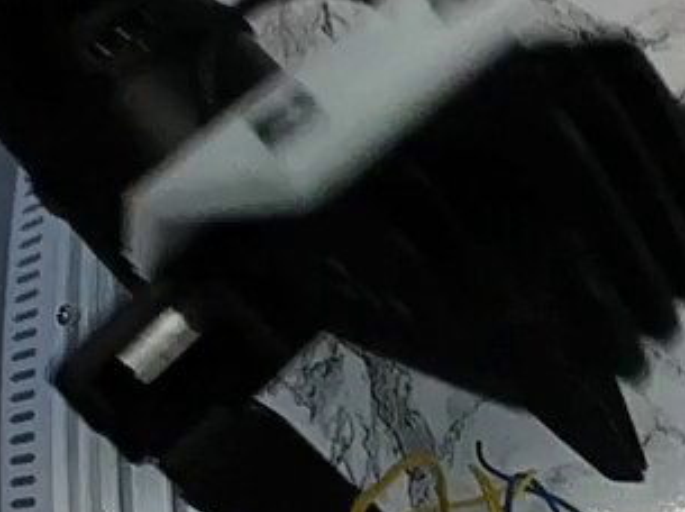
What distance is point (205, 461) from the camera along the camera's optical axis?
121 mm

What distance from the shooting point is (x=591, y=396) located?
0.147 m

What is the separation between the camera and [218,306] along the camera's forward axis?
12.5 centimetres

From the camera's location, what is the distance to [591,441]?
0.510 ft

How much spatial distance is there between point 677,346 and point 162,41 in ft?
0.652

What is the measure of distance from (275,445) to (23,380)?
28.9cm

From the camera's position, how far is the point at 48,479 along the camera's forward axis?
13.47 inches

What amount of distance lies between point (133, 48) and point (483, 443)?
0.187m

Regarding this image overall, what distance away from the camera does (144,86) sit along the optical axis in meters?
0.138

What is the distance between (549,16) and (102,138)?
0.241 meters

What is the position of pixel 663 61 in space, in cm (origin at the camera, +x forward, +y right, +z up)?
(29.1, 12.9, 8.1)

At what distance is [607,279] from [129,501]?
0.251 meters

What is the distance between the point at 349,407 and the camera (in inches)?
11.47

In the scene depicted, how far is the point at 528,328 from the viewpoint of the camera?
0.458ft

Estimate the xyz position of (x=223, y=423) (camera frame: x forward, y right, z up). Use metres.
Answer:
(0.123, -0.020, -0.027)

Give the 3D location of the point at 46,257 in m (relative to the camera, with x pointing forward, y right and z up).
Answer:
(0.393, -0.158, 0.001)

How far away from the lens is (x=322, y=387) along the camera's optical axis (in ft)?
0.980

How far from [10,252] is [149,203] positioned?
0.324 metres
